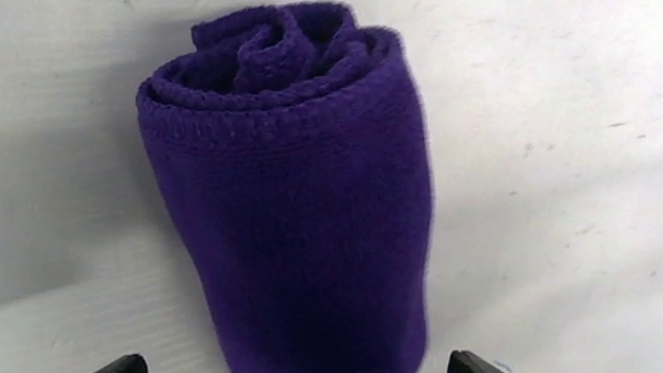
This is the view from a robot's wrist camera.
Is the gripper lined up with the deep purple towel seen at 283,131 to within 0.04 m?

No.

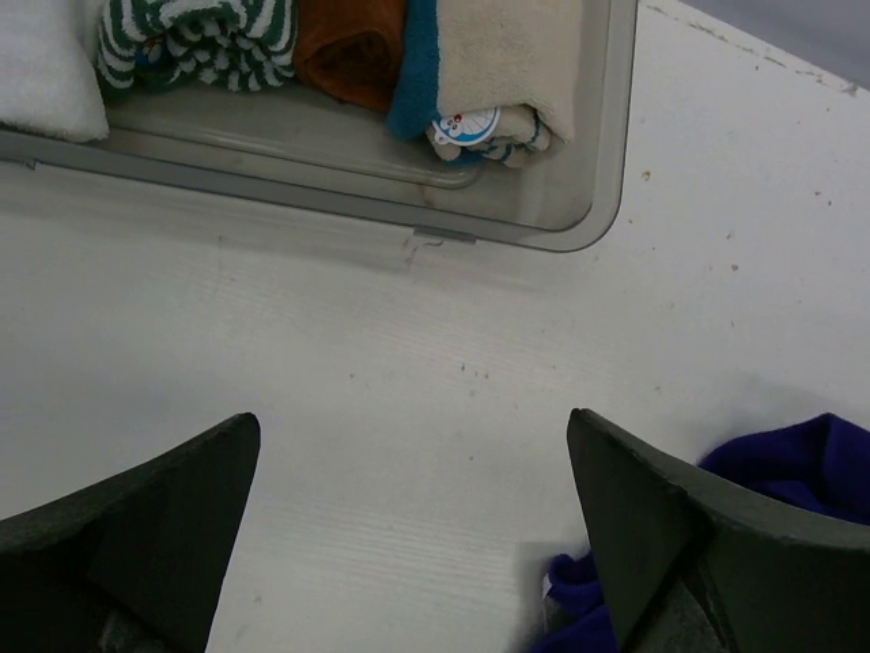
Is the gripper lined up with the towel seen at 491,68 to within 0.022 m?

No.

